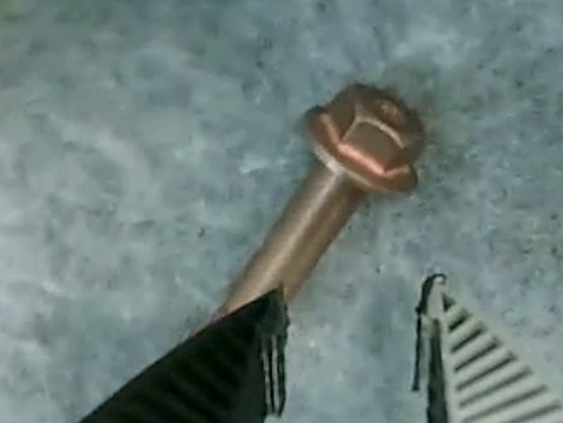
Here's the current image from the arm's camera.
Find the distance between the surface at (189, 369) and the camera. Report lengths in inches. 4.4 in
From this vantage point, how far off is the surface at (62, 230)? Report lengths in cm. 14.7 cm
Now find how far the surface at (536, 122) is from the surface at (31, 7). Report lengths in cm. 8.6 cm
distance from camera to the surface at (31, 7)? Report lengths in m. 0.132 m
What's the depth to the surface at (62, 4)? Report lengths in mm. 130 mm
